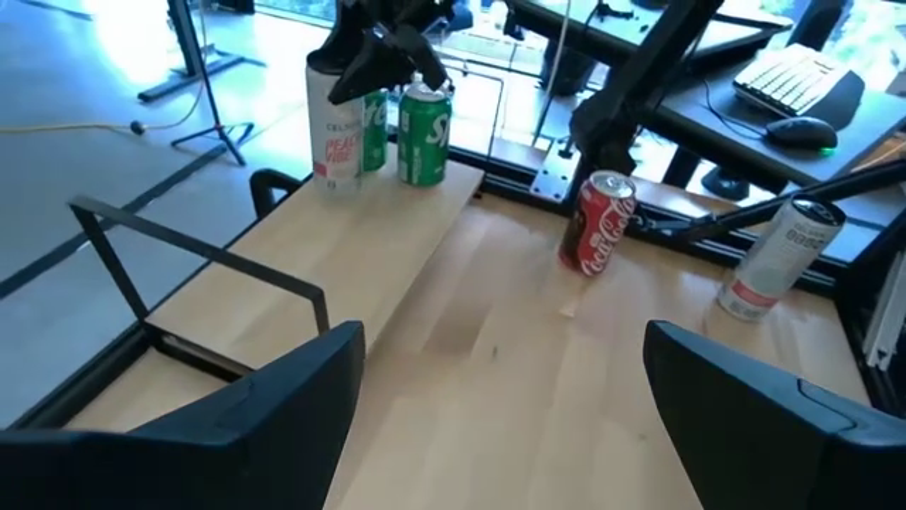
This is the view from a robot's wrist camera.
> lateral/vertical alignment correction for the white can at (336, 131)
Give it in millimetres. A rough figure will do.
The move is 142 mm to the left and 17 mm up.
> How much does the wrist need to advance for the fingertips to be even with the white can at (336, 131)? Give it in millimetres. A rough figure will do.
Around 415 mm forward.
